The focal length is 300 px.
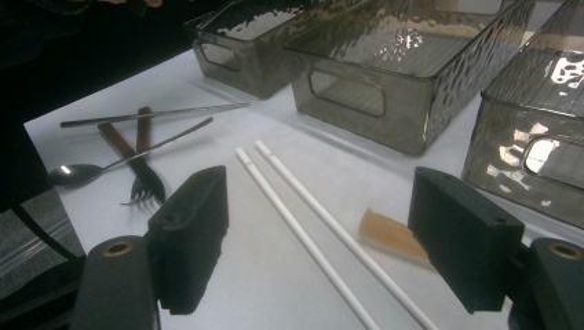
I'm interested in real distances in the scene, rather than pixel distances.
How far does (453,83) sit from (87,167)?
0.366m

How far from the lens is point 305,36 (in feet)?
1.022

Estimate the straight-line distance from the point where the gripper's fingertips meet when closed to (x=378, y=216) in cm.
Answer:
11.1

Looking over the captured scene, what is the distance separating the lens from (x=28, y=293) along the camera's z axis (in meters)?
0.308

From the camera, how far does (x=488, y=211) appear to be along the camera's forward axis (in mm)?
71

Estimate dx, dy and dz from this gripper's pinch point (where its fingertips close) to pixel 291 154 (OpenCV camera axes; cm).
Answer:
(-0.9, -1.7, 18.1)

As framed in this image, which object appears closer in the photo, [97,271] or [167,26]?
[97,271]

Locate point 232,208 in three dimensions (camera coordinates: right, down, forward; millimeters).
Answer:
(-51, 37, 255)

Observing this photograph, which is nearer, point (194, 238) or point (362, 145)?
point (194, 238)

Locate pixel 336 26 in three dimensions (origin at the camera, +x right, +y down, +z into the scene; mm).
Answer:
(52, -159, 342)

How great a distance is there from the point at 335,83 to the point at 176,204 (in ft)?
0.769

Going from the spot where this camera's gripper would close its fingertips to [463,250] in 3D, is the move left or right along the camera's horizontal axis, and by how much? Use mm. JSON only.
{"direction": "right", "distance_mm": 34}

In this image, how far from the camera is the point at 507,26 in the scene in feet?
0.957

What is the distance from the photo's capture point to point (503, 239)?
0.066 meters

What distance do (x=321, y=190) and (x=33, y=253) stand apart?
1.355 metres

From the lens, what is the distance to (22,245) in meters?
1.154

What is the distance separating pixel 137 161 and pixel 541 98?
16.44 inches

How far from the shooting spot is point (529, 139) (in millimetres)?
178

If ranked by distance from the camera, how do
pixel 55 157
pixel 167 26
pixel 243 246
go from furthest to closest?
pixel 167 26 → pixel 55 157 → pixel 243 246

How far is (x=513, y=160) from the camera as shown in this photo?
7.56 inches

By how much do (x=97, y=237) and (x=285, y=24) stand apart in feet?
0.972

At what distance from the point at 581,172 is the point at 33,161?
5.010ft

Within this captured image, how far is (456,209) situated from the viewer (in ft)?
0.251

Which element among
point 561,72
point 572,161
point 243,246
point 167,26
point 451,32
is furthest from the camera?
point 167,26

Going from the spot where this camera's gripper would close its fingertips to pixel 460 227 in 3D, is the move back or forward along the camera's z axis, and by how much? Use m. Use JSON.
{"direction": "back", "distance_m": 0.037}

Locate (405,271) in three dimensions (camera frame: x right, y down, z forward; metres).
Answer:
(0.073, 0.068, 0.190)

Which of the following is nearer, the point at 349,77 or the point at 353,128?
the point at 349,77
